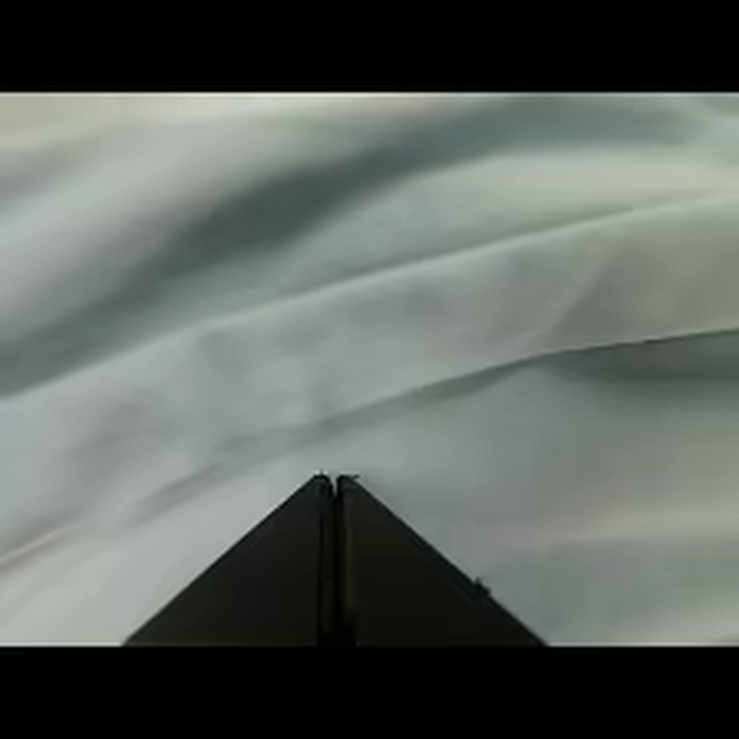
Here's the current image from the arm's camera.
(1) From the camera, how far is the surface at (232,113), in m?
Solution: Depth: 0.209 meters.
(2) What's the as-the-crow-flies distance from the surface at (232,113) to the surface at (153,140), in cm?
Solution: ~2.3 centimeters
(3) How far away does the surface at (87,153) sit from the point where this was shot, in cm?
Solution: Close to 19.1 centimeters.
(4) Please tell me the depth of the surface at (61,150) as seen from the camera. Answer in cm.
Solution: I'd estimate 18.7 centimeters.
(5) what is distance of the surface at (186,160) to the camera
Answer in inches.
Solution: Its depth is about 8.0 inches.
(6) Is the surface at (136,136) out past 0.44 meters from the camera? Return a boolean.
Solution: false
